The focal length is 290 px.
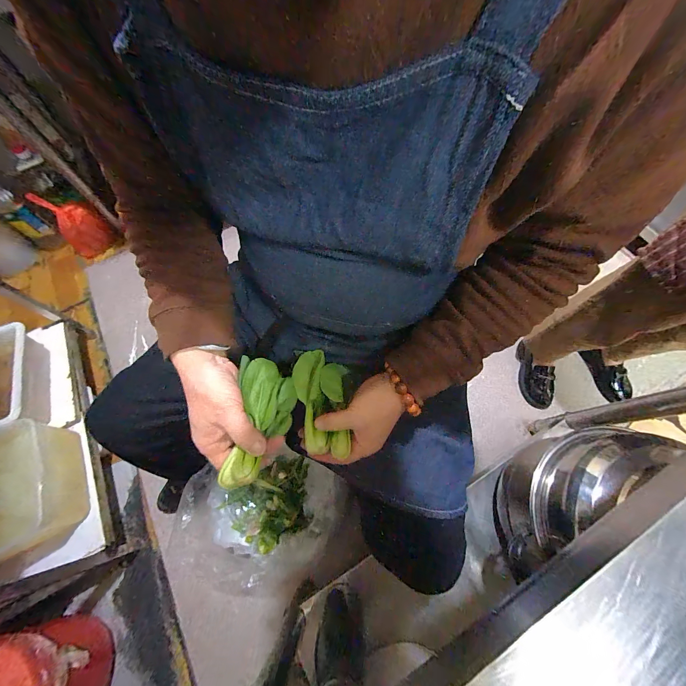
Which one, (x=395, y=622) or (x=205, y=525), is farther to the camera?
(x=205, y=525)

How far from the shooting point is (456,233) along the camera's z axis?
22.3 cm

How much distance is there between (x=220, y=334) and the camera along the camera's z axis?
14.24 inches

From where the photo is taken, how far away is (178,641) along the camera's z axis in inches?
30.05

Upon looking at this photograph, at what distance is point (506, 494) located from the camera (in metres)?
0.659

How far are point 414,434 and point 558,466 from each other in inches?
13.71

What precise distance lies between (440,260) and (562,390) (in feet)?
3.557

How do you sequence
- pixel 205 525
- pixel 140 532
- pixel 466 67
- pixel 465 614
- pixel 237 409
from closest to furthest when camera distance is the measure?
pixel 466 67 → pixel 237 409 → pixel 465 614 → pixel 205 525 → pixel 140 532

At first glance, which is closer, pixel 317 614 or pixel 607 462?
pixel 607 462

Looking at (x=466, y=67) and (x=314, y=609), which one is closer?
(x=466, y=67)

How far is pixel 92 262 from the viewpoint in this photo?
1.284 m

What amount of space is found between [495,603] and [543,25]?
85.8 cm

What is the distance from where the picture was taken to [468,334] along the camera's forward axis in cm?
33.4

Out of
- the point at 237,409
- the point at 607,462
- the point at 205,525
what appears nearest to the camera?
the point at 237,409

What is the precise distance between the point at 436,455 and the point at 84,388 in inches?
43.31

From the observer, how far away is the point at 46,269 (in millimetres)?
1334

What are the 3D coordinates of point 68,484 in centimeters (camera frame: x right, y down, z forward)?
(-73.2, 37.6, 77.9)

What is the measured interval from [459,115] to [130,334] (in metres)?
1.328

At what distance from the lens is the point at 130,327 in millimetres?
1162

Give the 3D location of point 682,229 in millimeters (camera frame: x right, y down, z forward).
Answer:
(560, -187, 481)

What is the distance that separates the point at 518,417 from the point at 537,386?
4.90 inches

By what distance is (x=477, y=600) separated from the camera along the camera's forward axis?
62.5 cm

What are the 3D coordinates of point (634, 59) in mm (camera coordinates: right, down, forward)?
(130, -127, 131)
